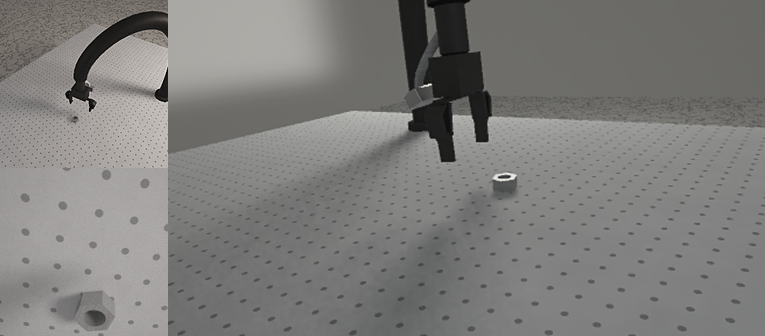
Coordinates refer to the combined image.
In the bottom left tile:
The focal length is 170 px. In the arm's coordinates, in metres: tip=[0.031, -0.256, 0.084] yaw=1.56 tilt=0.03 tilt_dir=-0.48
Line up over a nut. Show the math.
Nut: pixel (94, 317)
Spot straight below the gripper: (95, 250)
Error right in the image ~ -0.002 m
Error up in the image ~ -0.069 m
Image right, in the arm's axes = (cos(yaw), sin(yaw)) = (cos(1.56), sin(1.56)) = (0.011, 1.000)
Image up, in the arm's axes = (-sin(yaw), cos(yaw)) = (-1.000, 0.011)
Move = error right * image right + error up * image up = -0.002 * (0.011, 1.000) + (-0.069) * (-1.000, 0.011) = (0.069, -0.003) m
Target = tip + move = (0.031, -0.256) + (0.069, -0.003) = (0.100, -0.259) m
Distance to move = sqrt(0.069**2 + (-0.003)**2) = 0.069 m
Lined up already (within 0.02 m)? 0.069 >= 0.02, so no
